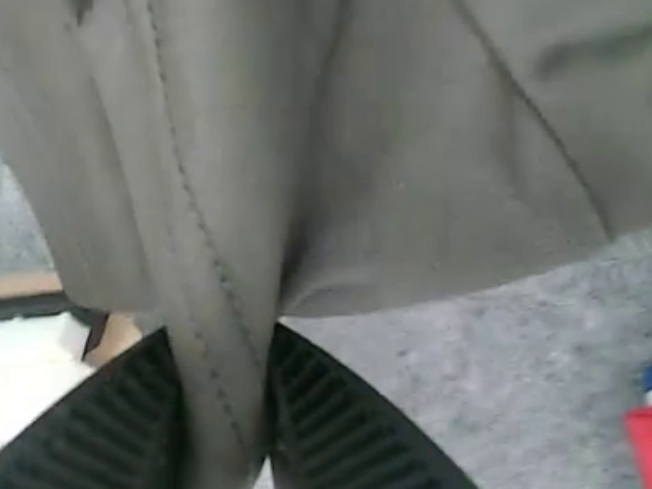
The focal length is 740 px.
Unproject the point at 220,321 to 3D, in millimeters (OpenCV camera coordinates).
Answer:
(-17, 12, 118)

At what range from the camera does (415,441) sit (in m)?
0.10

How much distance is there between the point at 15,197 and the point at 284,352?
12.0 cm

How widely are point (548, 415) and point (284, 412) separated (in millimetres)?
159

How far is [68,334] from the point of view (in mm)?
224

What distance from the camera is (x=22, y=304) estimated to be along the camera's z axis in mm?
227

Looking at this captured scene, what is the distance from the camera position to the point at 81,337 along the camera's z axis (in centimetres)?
22.8

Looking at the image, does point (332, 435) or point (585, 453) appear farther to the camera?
point (585, 453)

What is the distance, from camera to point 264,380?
121mm

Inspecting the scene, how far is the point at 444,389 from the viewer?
0.790 ft

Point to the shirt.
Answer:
(408, 30)

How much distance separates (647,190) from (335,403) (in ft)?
0.35

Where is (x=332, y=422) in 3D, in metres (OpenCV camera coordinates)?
(0.001, 0.025, 0.106)

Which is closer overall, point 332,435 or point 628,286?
point 332,435

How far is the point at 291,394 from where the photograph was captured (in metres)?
0.11

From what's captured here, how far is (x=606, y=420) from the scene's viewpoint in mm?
245

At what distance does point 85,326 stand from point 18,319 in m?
0.02

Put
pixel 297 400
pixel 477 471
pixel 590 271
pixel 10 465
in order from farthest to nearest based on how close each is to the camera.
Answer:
1. pixel 477 471
2. pixel 590 271
3. pixel 297 400
4. pixel 10 465
